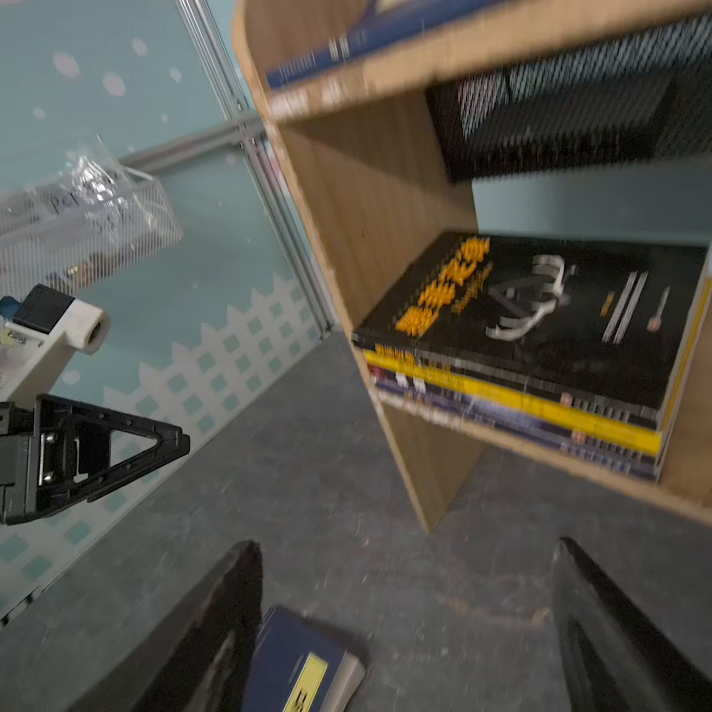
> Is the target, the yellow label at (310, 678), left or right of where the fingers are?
left
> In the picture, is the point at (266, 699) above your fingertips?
no
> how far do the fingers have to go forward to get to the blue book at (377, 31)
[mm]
147 millimeters
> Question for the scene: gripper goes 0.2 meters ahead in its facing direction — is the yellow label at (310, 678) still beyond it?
no
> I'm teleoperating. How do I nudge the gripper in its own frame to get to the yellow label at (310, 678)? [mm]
left by 83 millimeters, down by 327 millimeters and forward by 131 millimeters
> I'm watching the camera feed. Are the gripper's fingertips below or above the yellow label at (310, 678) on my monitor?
above
